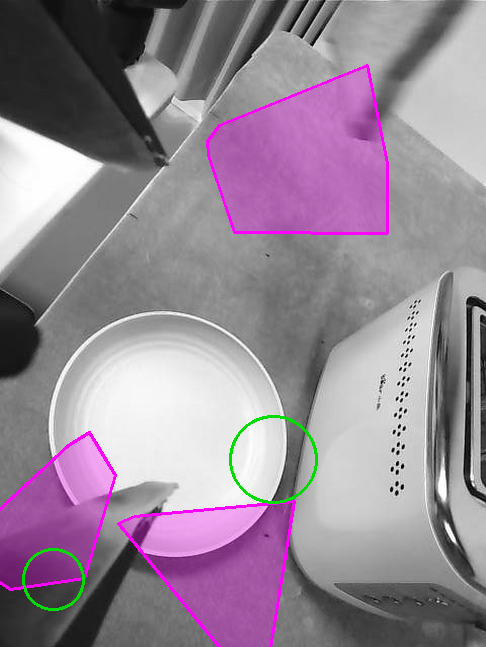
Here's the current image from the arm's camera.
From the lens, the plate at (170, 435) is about 15 inches away.
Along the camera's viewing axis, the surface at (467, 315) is 14 inches out.
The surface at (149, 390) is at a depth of 15 inches.
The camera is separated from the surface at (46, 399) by 14 inches.
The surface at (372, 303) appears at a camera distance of 23 inches.
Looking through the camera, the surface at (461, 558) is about 10 inches away.
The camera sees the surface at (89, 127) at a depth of 4 inches.
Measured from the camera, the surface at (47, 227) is 16 inches away.
